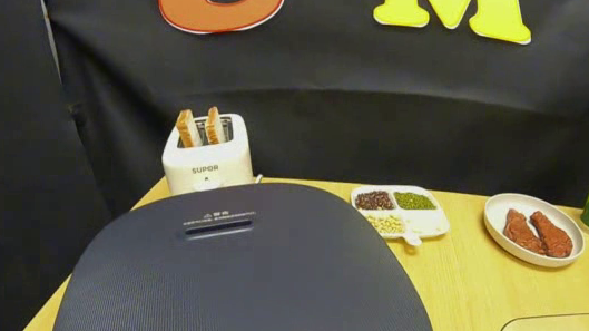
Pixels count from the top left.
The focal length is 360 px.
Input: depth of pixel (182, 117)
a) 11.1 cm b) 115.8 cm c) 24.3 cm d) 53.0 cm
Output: d
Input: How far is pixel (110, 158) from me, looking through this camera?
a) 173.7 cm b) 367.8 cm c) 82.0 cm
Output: c
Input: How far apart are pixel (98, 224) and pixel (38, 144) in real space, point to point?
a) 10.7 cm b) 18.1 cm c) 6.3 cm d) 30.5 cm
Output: d
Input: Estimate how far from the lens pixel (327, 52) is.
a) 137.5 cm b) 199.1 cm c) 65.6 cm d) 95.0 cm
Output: c
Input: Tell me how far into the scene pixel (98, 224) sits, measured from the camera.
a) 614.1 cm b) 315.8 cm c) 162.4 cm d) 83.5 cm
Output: d
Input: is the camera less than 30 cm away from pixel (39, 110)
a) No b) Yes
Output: a
